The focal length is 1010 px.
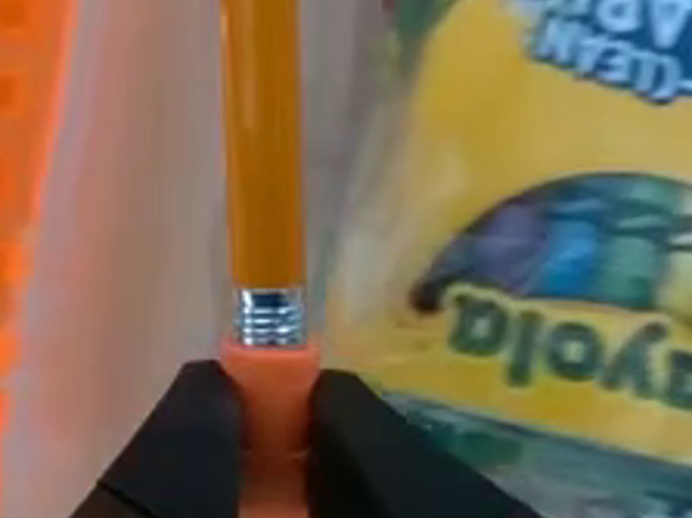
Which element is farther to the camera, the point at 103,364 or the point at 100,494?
the point at 103,364

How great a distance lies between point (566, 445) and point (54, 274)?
0.295ft

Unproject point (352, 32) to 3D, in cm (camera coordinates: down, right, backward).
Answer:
(-4.1, 0.0, -18.3)

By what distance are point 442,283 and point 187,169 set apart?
6.9cm

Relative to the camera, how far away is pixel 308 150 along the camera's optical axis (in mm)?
179

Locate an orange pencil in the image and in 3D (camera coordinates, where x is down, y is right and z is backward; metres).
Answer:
[262, 23], at (-0.022, -0.008, -0.095)

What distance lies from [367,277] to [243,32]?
0.144 feet

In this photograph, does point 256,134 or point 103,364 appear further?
point 103,364

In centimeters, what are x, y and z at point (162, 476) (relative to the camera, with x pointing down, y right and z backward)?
(1.7, -1.4, -7.6)

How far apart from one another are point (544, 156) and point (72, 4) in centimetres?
9.8

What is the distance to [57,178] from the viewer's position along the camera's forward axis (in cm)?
17.5

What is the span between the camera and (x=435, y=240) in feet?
0.42

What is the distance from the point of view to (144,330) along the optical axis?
17.5 cm

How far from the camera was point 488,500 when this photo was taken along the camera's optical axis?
3.00 inches

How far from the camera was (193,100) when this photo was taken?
0.18 metres

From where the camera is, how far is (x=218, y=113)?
0.18 meters

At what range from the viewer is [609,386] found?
0.13 metres

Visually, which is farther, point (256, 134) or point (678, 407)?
point (678, 407)
